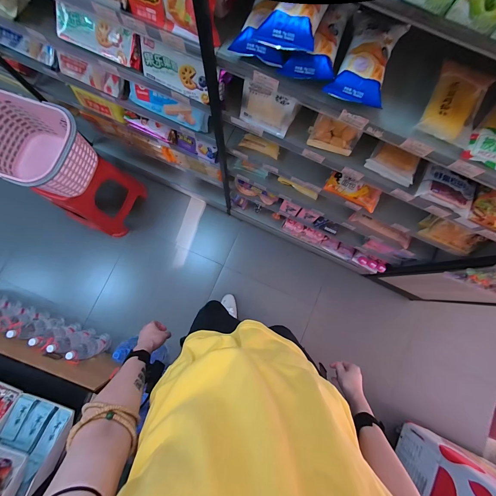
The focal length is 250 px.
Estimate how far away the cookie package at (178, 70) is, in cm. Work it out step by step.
Endpoints: (141, 37), (208, 103)
True span ≈ 24.6 cm
Apparent span = √((208 − 141)² + (103 − 37)²) = 94 px
Depth = focal length × true span ÷ apparent span = 250 × 24.6 ÷ 94 = 65.4 cm
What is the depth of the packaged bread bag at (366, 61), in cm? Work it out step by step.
Endpoints: (380, 19), (350, 102)
True span ≈ 16.5 cm
Apparent span = √((380 − 350)² + (102 − 19)²) = 88 px
Depth = focal length × true span ÷ apparent span = 250 × 16.5 ÷ 88 = 46.9 cm
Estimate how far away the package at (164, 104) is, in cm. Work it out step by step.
Endpoints: (129, 89), (208, 125)
True span ≈ 28.2 cm
Apparent span = √((208 − 129)² + (125 − 89)²) = 87 px
Depth = focal length × true span ÷ apparent span = 250 × 28.2 ÷ 87 = 81.0 cm
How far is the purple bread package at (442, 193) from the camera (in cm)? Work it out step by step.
Endpoints: (421, 178), (472, 201)
True span ≈ 14.3 cm
Apparent span = √((472 − 421)² + (201 − 178)²) = 56 px
Depth = focal length × true span ÷ apparent span = 250 × 14.3 ÷ 56 = 63.8 cm
